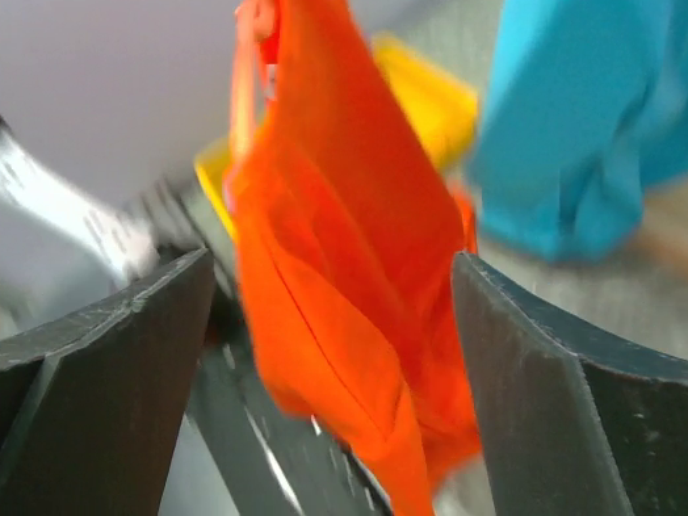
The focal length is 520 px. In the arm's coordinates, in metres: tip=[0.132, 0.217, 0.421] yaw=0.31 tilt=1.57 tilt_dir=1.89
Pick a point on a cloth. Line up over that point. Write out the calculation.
Cloth: at (602, 108)
Spot straight below the gripper: (505, 503)
Error right in the picture: about 0.121 m
Error up in the picture: about 0.161 m
Picture right, in the arm's axes = (cos(yaw), sin(yaw)) = (cos(0.31), sin(0.31)) = (0.952, 0.305)
Picture up, in the arm's axes = (-sin(yaw), cos(yaw)) = (-0.305, 0.952)
Move = error right * picture right + error up * picture up = 0.121 * (0.952, 0.305) + 0.161 * (-0.305, 0.952) = (0.066, 0.190) m
New position = tip + move = (0.132, 0.217) + (0.066, 0.190) = (0.198, 0.407) m
Distance to move = sqrt(0.066^2 + 0.190^2) = 0.201 m
Lined up before the move (within 0.02 m)? 0.201 >= 0.02, so no
